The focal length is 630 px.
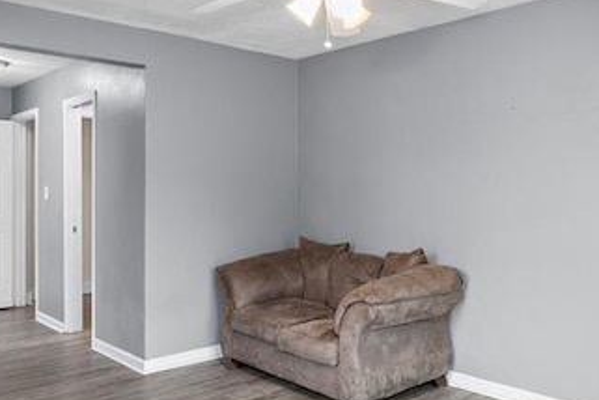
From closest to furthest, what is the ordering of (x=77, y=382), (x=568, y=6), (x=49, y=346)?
(x=568, y=6)
(x=77, y=382)
(x=49, y=346)

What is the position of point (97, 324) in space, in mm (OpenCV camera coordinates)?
(-1630, 1010, 5237)

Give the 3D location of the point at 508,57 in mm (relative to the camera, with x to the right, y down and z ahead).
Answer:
(1313, -894, 3845)

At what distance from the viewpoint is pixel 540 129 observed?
12.1ft

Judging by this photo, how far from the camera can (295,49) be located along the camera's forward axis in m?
5.07

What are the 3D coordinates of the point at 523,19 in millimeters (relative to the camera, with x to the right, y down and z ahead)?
(1381, -1108, 3769)

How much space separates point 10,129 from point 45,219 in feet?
4.46

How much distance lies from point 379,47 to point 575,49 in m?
1.56

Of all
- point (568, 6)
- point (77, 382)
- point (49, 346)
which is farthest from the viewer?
point (49, 346)

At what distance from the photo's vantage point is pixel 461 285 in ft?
13.3

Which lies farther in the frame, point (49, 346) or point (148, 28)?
point (49, 346)

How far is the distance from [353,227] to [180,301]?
56.6 inches

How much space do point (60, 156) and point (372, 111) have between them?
303cm

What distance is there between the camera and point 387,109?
4.63 m

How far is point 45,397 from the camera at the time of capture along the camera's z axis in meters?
4.11

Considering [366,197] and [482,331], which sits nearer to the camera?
[482,331]

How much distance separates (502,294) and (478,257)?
287mm

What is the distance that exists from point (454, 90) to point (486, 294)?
1.37m

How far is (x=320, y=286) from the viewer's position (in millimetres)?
4773

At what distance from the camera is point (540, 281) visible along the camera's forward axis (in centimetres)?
369

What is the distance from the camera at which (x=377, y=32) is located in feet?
14.7

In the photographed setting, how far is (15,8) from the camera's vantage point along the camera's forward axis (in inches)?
156
